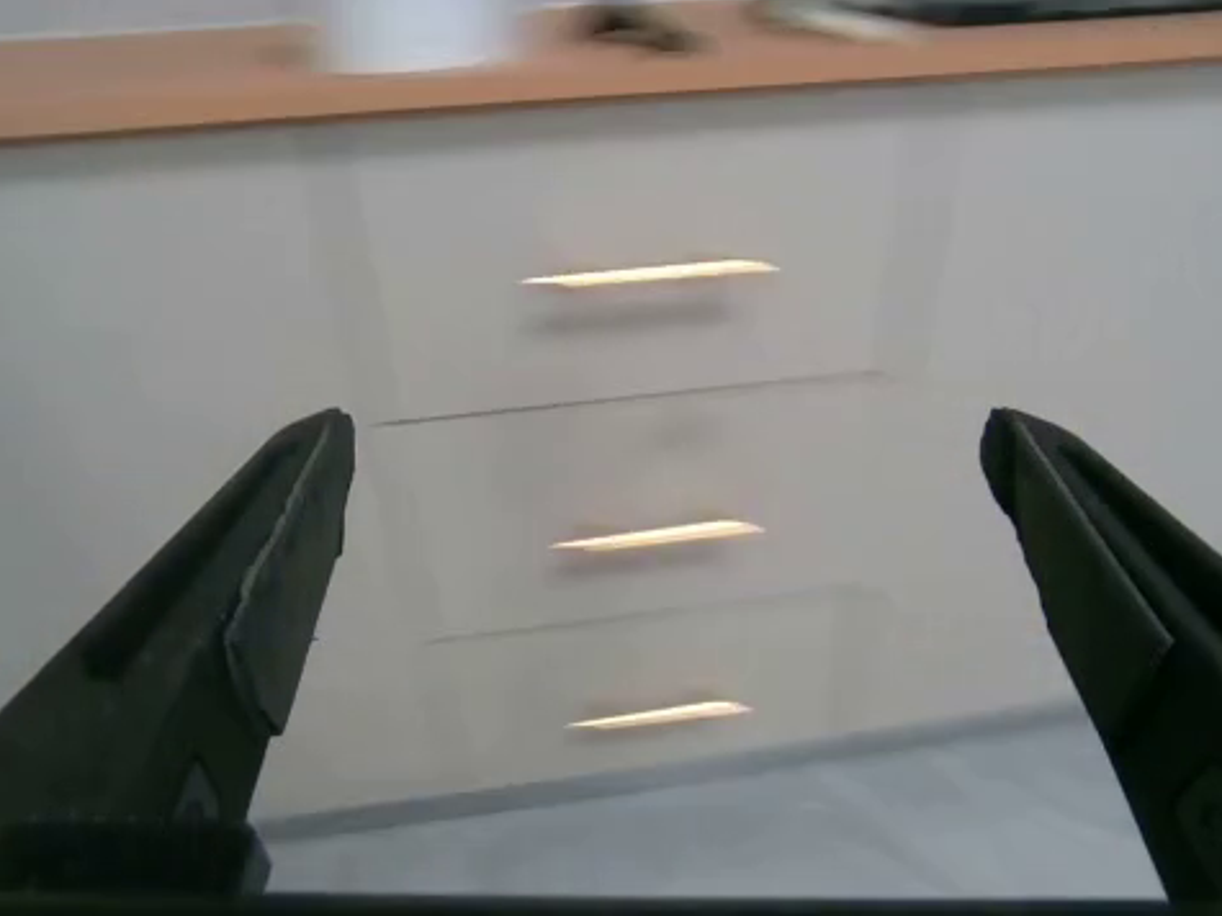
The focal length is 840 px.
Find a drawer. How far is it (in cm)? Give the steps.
Pixel: (520, 482)
Endpoints: (403, 533), (860, 482)
Apparent size = sqrt((860 - 403)**2 + (533 - 482)**2) = 460 px
Actual size ~ 35.7 cm
Depth = focal length * actual size / apparent size = 840 * 35.7 / 460 = 65.2 cm
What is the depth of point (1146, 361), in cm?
64.2
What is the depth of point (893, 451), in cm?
65.2
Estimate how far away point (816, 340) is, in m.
0.589
